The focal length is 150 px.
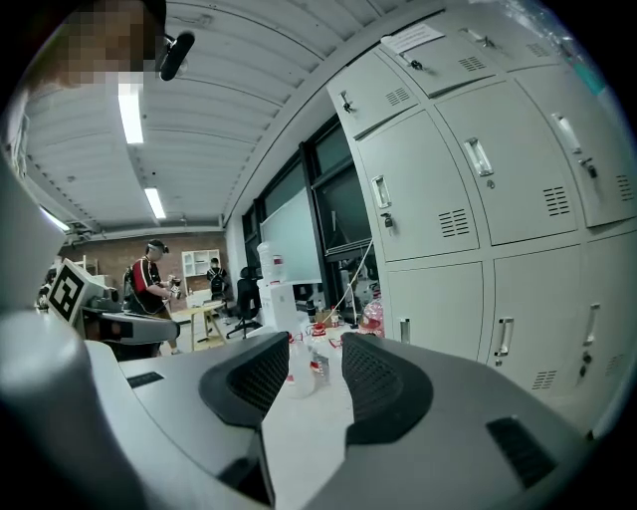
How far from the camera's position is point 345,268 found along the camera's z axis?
1632 mm

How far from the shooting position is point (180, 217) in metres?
3.30

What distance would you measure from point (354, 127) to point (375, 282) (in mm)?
1316

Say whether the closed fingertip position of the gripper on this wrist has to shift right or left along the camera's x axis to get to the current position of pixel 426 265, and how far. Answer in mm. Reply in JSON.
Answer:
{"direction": "right", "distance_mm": 314}

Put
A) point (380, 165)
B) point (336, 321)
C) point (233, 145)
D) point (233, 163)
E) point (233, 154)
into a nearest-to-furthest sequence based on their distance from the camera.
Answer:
point (380, 165) → point (336, 321) → point (233, 145) → point (233, 154) → point (233, 163)

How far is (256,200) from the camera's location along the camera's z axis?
3071mm

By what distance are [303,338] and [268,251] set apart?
0.96 meters

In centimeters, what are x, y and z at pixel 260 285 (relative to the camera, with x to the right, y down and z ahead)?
(-59.9, 29.9, 163.8)

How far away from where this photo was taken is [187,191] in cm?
248.6

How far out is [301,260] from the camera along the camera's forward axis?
2.12 m

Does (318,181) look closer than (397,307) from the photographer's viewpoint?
No

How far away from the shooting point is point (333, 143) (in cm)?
155.5

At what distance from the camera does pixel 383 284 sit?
1.483 ft

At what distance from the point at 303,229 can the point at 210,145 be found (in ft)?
6.23

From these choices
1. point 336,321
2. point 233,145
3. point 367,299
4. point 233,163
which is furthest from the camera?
point 233,163

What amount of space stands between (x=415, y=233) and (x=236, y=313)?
256.8 centimetres

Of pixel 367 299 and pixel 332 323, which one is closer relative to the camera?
pixel 332 323

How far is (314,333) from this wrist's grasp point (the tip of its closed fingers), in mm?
1140

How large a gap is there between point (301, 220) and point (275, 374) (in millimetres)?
2044

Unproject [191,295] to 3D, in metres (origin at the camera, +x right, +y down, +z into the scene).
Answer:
(-3.250, 0.971, 3.325)

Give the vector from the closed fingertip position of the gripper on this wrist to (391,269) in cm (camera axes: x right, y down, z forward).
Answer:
(24.8, -2.1, 32.3)

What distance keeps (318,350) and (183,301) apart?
4.08 meters

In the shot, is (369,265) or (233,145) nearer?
(369,265)

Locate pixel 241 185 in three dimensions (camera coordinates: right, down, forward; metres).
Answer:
(-1.447, -1.479, 2.690)

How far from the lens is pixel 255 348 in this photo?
72 mm

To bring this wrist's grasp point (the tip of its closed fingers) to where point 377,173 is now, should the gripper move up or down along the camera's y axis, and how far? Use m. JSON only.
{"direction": "up", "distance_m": 0.328}

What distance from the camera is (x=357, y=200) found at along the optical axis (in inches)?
54.83
